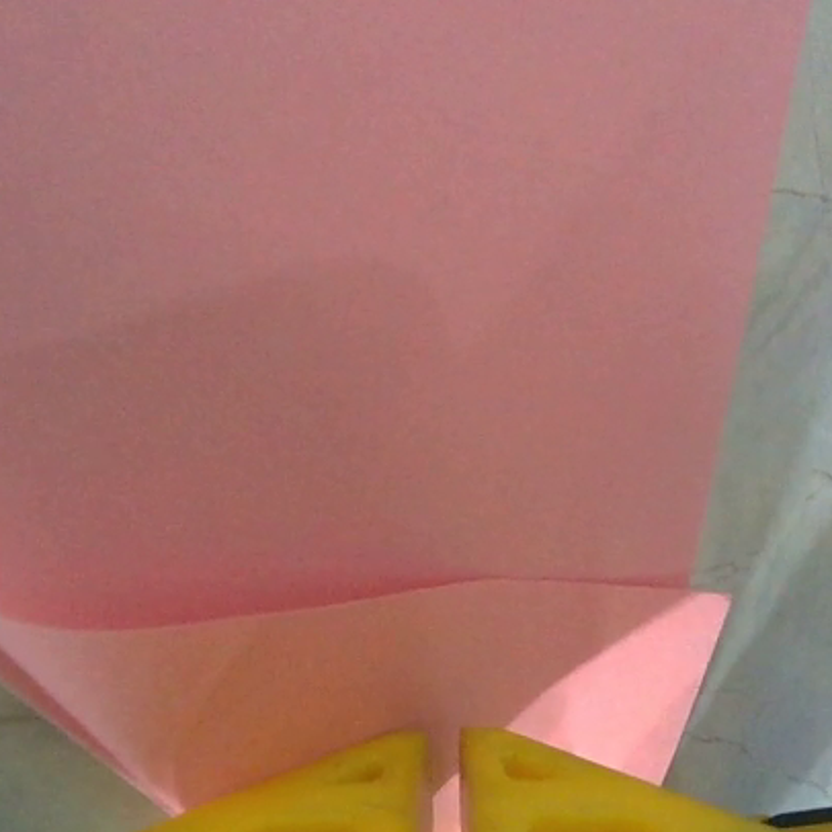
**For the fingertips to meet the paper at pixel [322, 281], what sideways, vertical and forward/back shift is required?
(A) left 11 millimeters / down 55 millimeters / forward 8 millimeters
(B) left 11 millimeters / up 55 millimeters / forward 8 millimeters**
B

